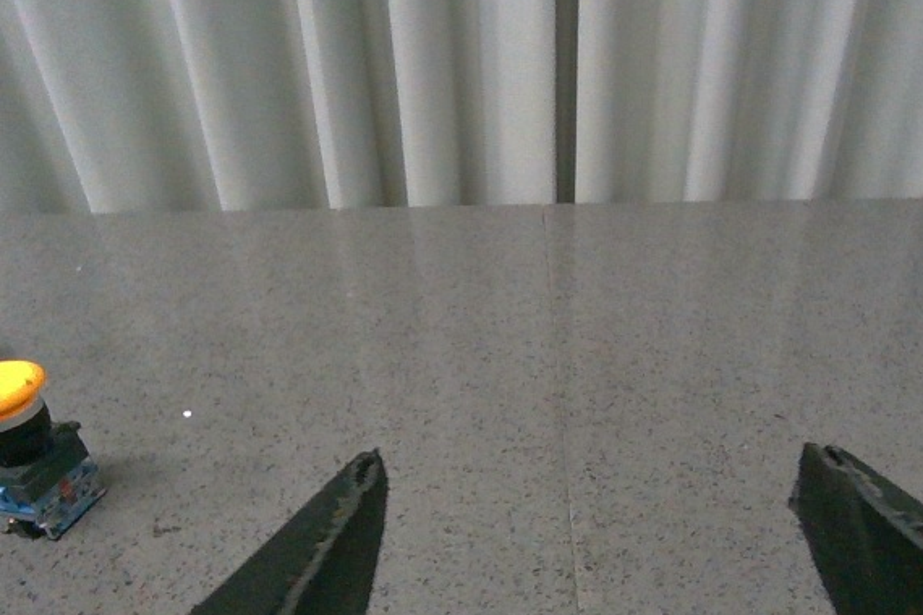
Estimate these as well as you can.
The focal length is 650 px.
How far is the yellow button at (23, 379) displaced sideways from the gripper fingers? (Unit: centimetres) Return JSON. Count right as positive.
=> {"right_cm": -21.5}
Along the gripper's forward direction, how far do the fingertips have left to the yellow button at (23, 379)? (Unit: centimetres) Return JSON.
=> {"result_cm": 14.2}
